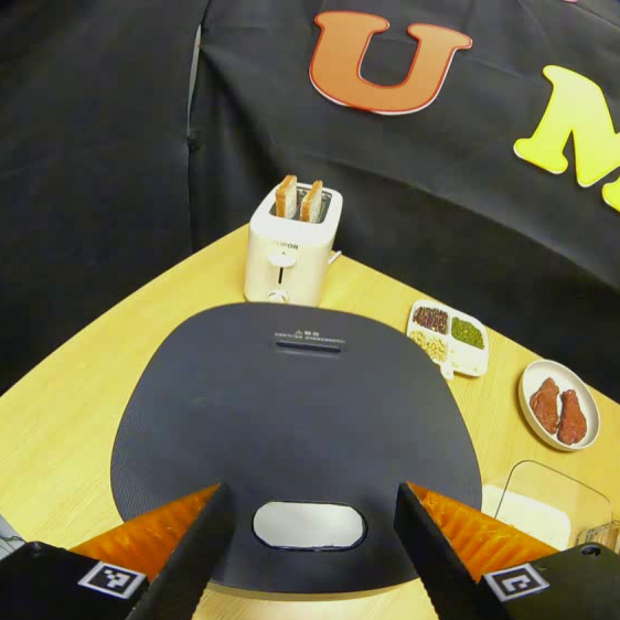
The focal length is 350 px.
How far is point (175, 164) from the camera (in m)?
0.746
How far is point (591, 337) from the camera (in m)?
0.678
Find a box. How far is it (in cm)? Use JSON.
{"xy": [545, 493], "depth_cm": 37.1}
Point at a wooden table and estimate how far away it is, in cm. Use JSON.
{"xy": [66, 433], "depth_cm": 33.8}
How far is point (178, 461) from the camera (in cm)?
17.9
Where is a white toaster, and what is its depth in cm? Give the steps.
Location: (291, 243)
Edges: (248, 234), (331, 250)
Span in pixels = √((331 − 248)² + (250 − 234)²) = 85 px
Physical span ≈ 11.8 cm
Depth = focal length × physical span / span in pixels = 350 × 11.8 / 85 = 48.6 cm
